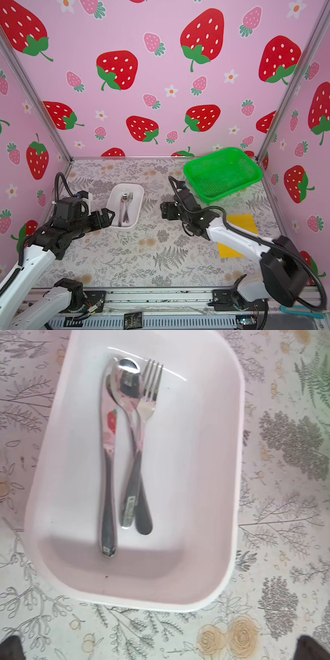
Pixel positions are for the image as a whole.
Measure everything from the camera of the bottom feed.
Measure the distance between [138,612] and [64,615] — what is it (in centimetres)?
6.4

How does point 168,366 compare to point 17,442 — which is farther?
point 168,366

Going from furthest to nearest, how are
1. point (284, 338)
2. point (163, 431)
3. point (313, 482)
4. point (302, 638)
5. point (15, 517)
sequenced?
point (284, 338), point (313, 482), point (163, 431), point (15, 517), point (302, 638)

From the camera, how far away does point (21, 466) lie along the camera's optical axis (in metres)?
0.24

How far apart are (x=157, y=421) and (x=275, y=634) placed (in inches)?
10.11

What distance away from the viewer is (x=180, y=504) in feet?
0.99

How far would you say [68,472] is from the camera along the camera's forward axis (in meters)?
0.26

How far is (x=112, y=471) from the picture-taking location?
10.82 inches

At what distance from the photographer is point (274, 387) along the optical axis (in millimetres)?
400

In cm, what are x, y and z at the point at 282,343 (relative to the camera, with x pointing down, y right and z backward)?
(-21.3, 17.7, -42.6)

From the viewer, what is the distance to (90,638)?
0.799ft

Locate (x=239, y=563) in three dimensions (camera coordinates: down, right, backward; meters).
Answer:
(0.072, 0.083, -0.320)

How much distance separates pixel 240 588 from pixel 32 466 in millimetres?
241

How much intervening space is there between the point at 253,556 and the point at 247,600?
0.04 m

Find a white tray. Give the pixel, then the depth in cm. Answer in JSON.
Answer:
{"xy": [188, 493], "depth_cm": 30.9}

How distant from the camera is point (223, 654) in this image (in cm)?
29.3

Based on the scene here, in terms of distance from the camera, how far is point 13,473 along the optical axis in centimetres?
24.0

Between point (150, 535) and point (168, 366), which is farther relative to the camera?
point (168, 366)
